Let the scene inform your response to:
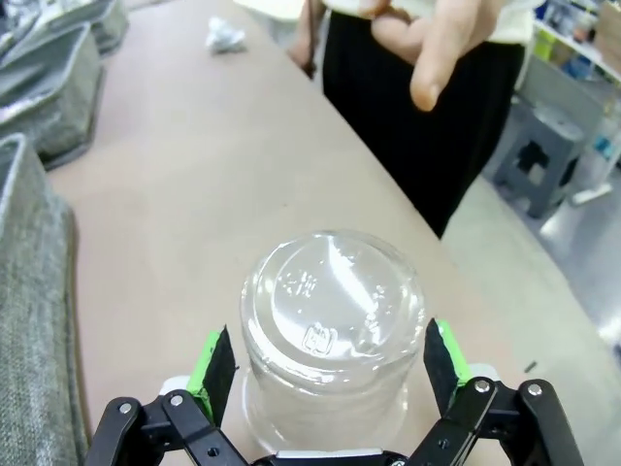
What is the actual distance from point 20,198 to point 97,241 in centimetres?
8.3

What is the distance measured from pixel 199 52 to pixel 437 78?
0.466 m

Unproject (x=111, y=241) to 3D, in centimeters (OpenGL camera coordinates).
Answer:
(-15.6, 0.0, -25.4)

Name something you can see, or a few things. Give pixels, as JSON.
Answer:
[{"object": "clear plastic cup", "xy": [330, 331]}]

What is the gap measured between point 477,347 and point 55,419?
250 mm

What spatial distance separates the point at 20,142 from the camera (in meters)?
0.200

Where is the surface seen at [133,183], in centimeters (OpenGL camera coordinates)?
(-16.0, 5.4, -29.7)

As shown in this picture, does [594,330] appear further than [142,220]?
Yes

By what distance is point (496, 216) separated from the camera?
1605 mm

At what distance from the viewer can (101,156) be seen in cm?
32.5

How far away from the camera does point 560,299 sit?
1.292m

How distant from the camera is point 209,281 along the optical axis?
232mm

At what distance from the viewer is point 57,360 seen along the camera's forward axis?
165mm

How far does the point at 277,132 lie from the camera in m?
0.340

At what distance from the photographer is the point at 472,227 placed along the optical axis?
155.9 centimetres

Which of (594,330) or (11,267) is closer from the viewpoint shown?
(11,267)

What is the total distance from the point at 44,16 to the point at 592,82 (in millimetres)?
3547

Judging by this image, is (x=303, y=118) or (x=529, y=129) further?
(x=529, y=129)
